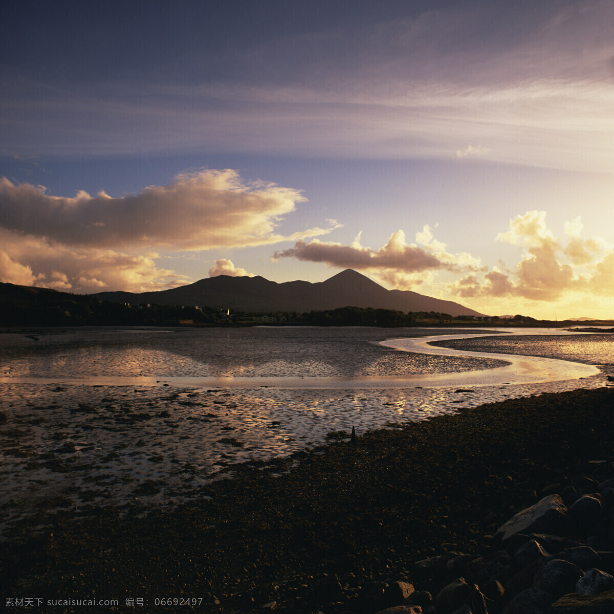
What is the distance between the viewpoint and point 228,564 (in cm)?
666

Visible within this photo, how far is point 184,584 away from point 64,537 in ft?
9.69

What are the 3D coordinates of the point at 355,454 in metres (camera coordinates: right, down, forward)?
(1.48, 4.47, 11.97)

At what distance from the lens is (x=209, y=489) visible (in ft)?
31.7

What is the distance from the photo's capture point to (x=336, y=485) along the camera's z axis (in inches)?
385

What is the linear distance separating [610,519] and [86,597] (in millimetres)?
8215

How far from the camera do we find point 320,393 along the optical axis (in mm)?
22609

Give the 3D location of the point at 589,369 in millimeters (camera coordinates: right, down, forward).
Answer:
(25161, 5589, 35281)

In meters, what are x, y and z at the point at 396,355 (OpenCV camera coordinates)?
(10.43, 5.68, 45.97)

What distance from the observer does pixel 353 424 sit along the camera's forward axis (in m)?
15.8

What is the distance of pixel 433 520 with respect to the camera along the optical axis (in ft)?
25.8

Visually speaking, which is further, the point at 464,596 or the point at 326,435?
the point at 326,435

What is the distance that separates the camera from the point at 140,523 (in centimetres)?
805

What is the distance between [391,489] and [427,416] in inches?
335

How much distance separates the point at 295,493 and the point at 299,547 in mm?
2201

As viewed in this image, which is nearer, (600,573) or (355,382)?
(600,573)

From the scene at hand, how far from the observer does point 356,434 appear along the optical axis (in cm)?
1433

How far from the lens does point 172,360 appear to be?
4019 cm

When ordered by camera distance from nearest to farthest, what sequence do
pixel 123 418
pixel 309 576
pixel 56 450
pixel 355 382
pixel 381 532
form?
pixel 309 576
pixel 381 532
pixel 56 450
pixel 123 418
pixel 355 382

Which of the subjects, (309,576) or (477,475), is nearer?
(309,576)

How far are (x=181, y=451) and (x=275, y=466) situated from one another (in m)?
3.38

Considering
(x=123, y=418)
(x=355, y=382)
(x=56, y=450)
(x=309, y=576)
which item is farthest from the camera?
(x=355, y=382)

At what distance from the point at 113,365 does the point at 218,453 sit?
27503mm
